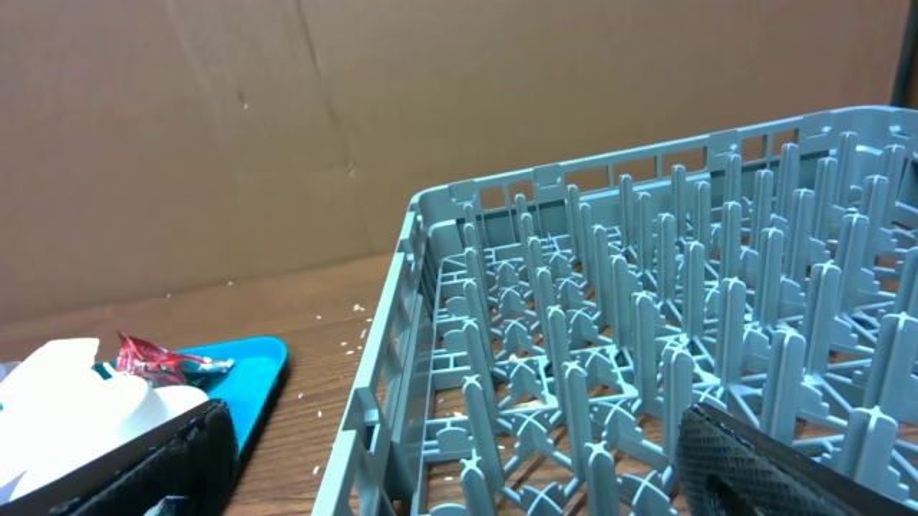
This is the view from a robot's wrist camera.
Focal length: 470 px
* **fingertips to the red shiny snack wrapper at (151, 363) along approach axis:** 0.269 meters
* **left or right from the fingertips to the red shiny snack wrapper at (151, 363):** left
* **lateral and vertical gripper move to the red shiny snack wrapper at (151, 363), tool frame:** left by 0.279 meters and down by 0.193 meters
